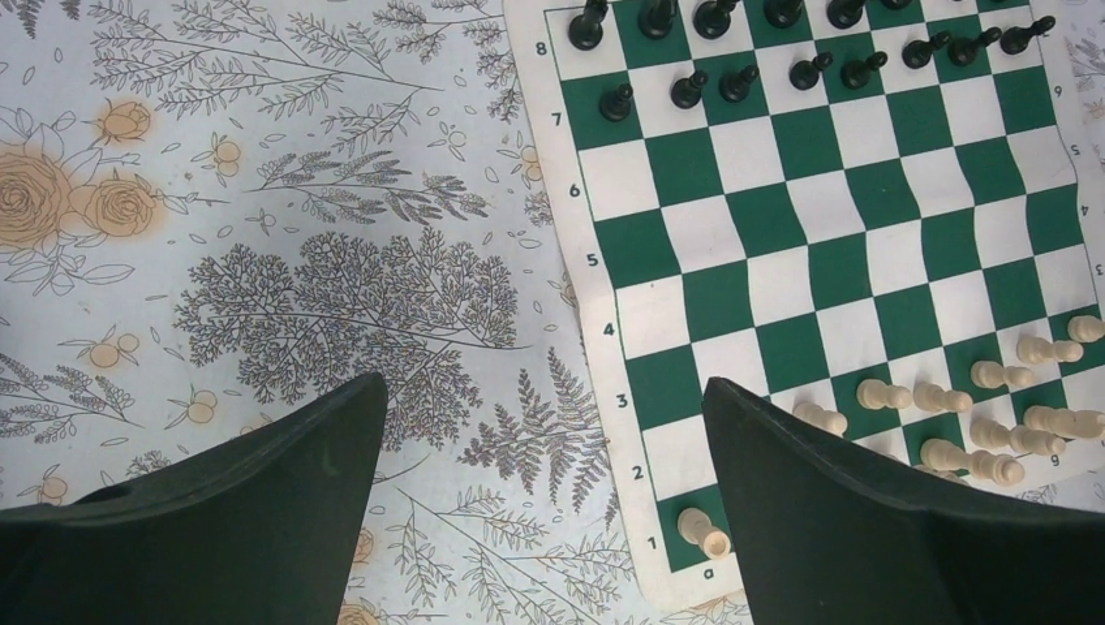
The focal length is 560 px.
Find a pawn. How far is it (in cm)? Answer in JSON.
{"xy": [876, 393], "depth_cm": 29.6}
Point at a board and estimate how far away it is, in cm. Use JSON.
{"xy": [822, 237], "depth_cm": 30.5}
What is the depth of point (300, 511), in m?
0.096
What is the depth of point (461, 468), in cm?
27.1
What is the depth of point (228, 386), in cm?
25.6
